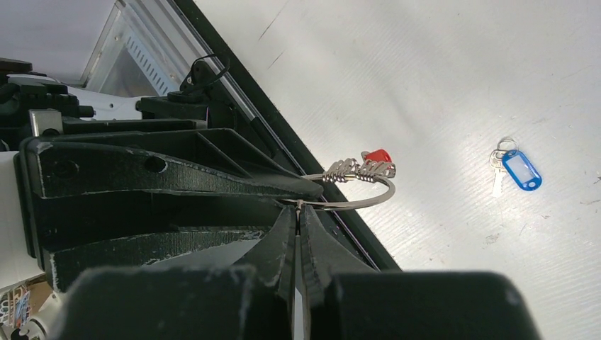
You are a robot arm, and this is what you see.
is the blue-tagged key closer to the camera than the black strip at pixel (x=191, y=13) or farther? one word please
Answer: Closer.
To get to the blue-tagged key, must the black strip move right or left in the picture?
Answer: Right.
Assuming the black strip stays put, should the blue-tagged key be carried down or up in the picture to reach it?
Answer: Up.
